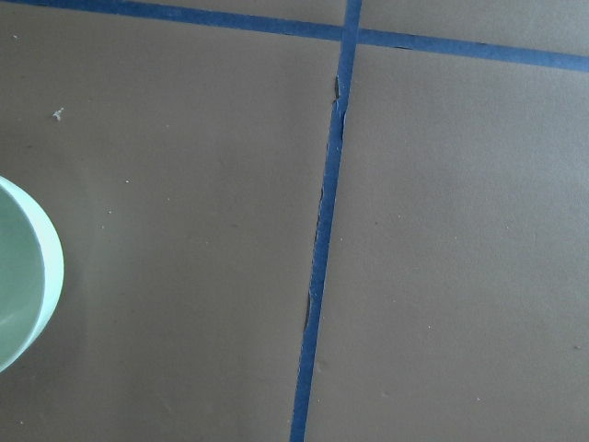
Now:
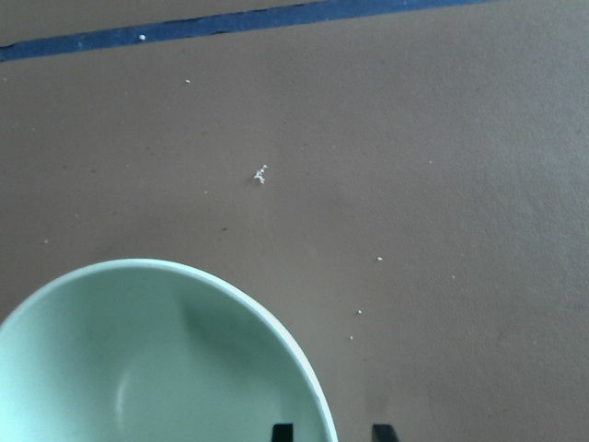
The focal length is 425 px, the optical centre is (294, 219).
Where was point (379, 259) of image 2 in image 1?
[127, 181]
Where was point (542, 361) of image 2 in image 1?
[209, 254]
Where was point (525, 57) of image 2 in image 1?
[236, 70]
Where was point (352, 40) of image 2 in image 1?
[132, 33]
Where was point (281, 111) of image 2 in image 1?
[77, 73]
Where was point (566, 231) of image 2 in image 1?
[236, 182]
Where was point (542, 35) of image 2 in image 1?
[248, 58]
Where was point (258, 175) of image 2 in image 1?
[56, 114]
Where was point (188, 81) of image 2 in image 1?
[15, 36]
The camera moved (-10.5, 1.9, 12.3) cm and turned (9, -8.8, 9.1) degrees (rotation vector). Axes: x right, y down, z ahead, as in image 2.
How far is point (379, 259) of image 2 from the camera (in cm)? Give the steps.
Match in image 1: (127, 181)
Lens distortion: small
With the camera's turn undone = (127, 181) rotated by (-9, 8.8, -9.1) degrees = (200, 269)
Disparity in x = 200 - 379 = -179 px
Pixels from centre = 200 - 294 = -94 px
Depth = (focal length · move right - pixels from centre · move ahead) / disparity = (425 · (-10.5) - (-94) · 12.3) / (-179) = (-4462.5 - (-1156.2)) / (-179) = -3306.3 / (-179) = 18.5 cm
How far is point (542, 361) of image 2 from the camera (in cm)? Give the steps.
Match in image 1: (209, 254)
Lens distortion: small
With the camera's turn undone = (209, 254) rotated by (-9, 8.8, -9.1) degrees = (286, 329)
Disparity in x = 286 - 542 = -256 px
Pixels from centre = 286 - 294 = -8 px
Depth = (focal length · move right - pixels from centre · move ahead) / disparity = (425 · (-10.5) - (-8) · 12.3) / (-256) = (-4462.5 - (-98.4)) / (-256) = -4364.1 / (-256) = 17.0 cm
